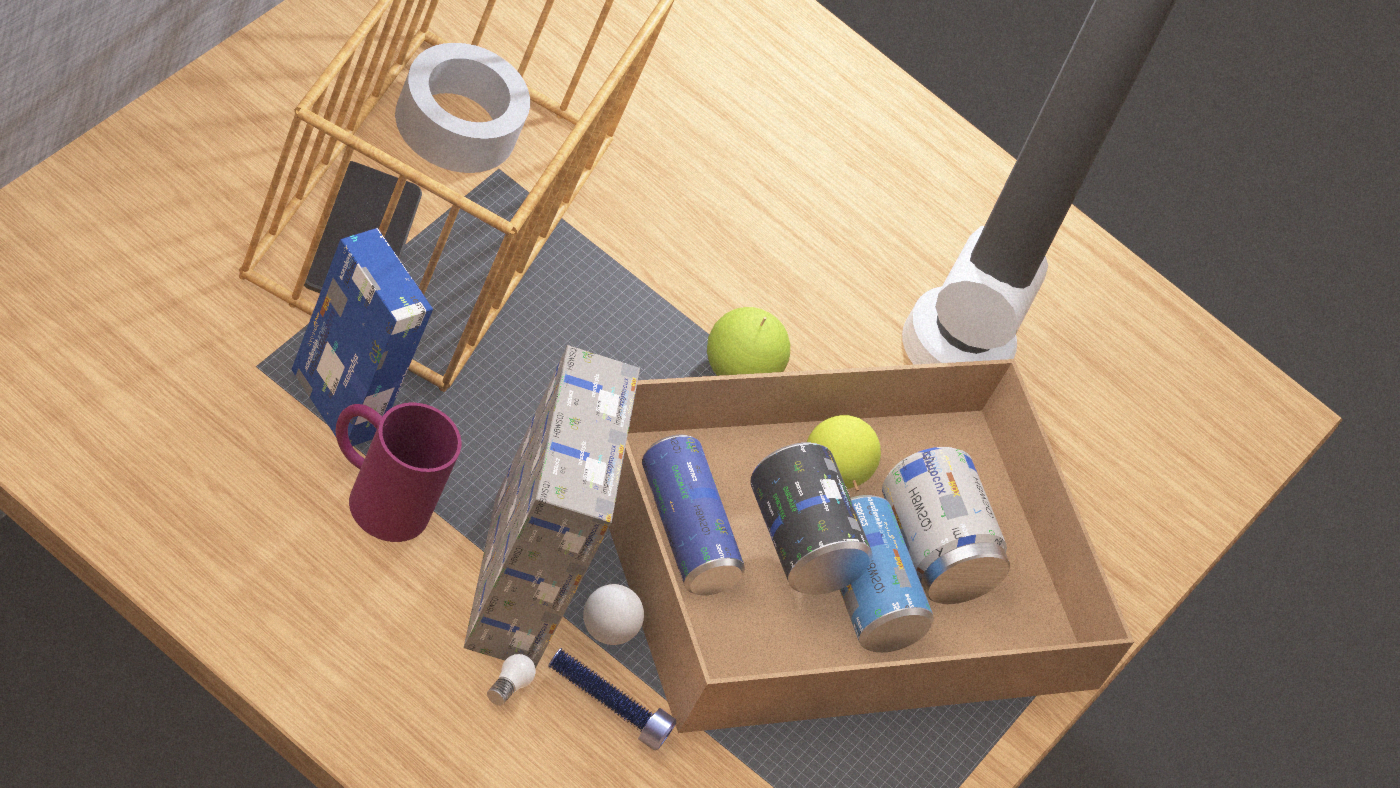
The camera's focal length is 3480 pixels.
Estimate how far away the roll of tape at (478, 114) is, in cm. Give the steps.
True span ≈ 11.1 cm
Opposite edges: (404, 84), (520, 131)
Span in pixels = √((520 - 404)² + (131 - 84)²) = 125 px
Depth = focal length × true span / span in pixels = 3480 × 11.1 / 125 = 309.0 cm
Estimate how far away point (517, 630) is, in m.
2.78
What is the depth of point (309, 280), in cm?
298.2
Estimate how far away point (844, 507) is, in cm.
288.9
